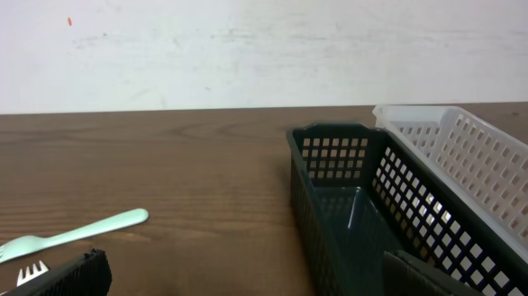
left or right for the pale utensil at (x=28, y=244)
left
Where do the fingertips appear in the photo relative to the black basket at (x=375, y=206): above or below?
below
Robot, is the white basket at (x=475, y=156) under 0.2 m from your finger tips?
no
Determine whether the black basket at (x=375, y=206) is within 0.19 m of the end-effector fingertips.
no
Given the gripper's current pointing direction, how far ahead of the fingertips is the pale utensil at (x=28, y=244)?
0.154 m
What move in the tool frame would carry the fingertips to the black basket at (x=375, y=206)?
right 0.165 m, down 0.135 m and forward 0.229 m
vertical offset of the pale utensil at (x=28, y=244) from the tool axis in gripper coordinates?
down 0.131 m
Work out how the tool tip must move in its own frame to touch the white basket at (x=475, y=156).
right 0.288 m, down 0.080 m and forward 0.255 m
